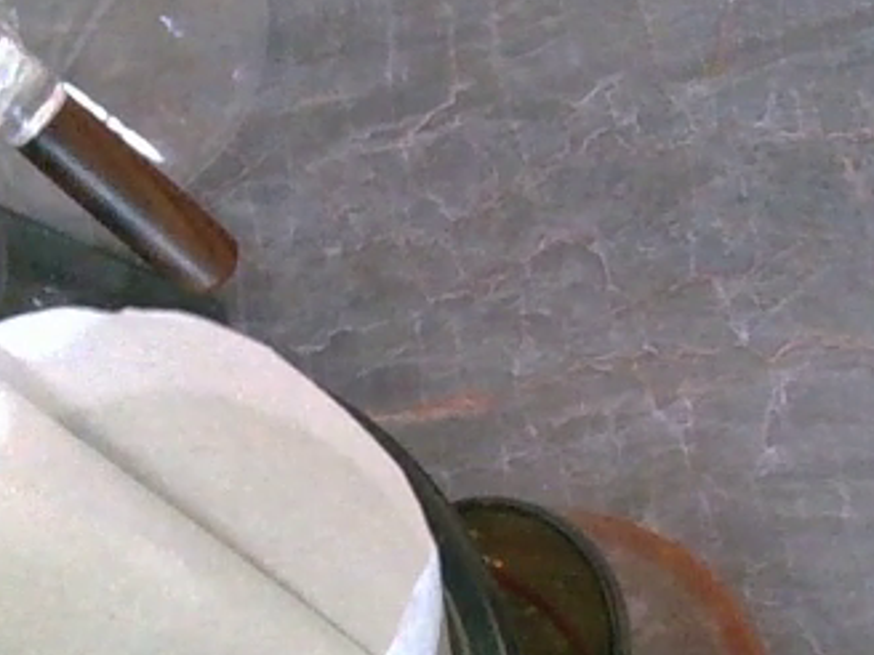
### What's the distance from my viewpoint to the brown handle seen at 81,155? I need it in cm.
26.4 centimeters

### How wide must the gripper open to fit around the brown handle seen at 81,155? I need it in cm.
2.1 centimeters

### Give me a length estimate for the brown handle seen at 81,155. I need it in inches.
2.4 inches

